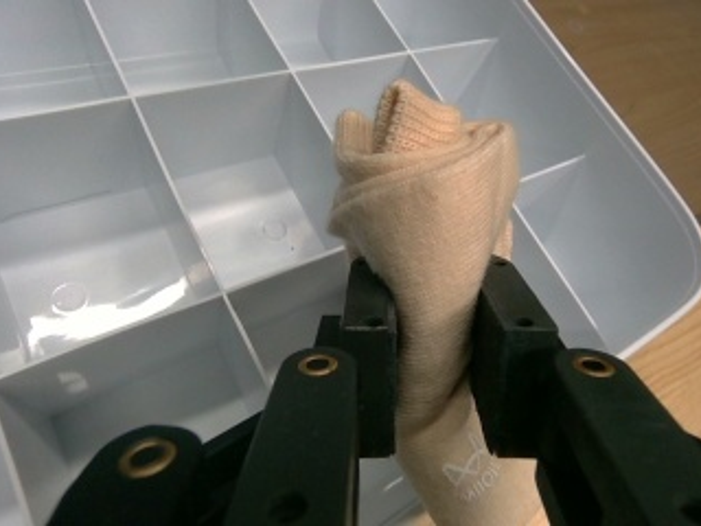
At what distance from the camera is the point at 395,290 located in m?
0.086

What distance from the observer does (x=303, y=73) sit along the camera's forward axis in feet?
0.650

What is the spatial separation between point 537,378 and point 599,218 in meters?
0.184

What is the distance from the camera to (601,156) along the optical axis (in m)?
0.217

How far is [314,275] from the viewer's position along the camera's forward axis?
0.566 feet

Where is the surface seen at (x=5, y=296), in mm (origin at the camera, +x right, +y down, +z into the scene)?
(-124, 12, 179)

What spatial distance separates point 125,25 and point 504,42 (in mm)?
185

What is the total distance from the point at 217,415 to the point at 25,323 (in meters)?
0.077

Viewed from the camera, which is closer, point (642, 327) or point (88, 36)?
point (642, 327)

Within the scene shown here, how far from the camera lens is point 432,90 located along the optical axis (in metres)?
0.217

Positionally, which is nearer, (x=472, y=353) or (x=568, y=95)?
(x=472, y=353)

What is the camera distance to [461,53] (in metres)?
0.242

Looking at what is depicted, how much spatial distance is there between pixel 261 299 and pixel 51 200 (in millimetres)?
98

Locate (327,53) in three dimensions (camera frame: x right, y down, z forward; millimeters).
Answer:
(-13, -123, 281)

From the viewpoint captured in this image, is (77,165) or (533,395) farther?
(77,165)

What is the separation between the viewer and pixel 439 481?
3.76 inches

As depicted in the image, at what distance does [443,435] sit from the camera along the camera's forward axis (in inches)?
3.68

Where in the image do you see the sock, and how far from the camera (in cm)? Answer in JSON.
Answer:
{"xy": [432, 220], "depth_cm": 7.9}
